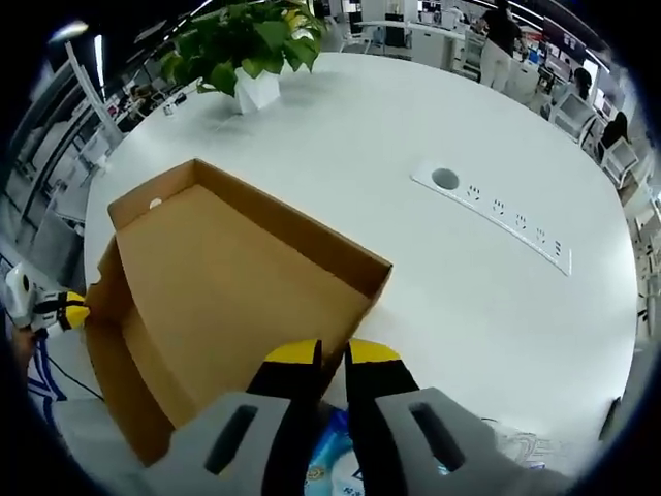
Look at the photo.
the spot at (x=168, y=309) depth estimate: 13.7 cm
straight-line distance the spot at (x=168, y=309) to the spot at (x=466, y=310): 27.6 cm
the spot at (x=224, y=115) depth (from camera): 45.5 cm
straight-line distance the spot at (x=184, y=176) to the spot at (x=389, y=340): 32.7 cm
the spot at (x=184, y=176)/the spot at (x=389, y=340) closer to camera: the spot at (x=389, y=340)
the spot at (x=286, y=207) z distance from camera: 18.0 cm
